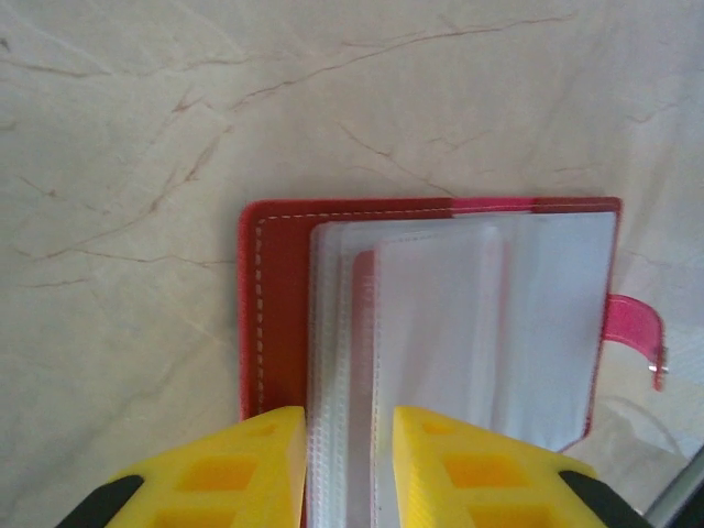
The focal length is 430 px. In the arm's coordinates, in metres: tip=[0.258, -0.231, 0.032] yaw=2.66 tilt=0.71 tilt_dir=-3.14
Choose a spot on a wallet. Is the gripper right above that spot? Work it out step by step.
Wallet: pixel (470, 310)
Spot straight below the gripper: (328, 414)
Gap right in the image ~ 0.050 m
Gap up in the image ~ 0.017 m
Image right, in the arm's axes = (cos(yaw), sin(yaw)) = (cos(2.66), sin(2.66)) = (-0.886, 0.463)
Image up, in the arm's axes = (-sin(yaw), cos(yaw)) = (-0.463, -0.886)
Move = gap right * image right + gap up * image up = 0.050 * (-0.886, 0.463) + 0.017 * (-0.463, -0.886) = (-0.052, 0.008) m
New position = tip + move = (0.258, -0.231) + (-0.052, 0.008) = (0.206, -0.223) m
Distance to move = sqrt((-0.052)**2 + 0.008**2) = 0.053 m
Lined up (within 0.02 m)? 0.053 >= 0.02, so no
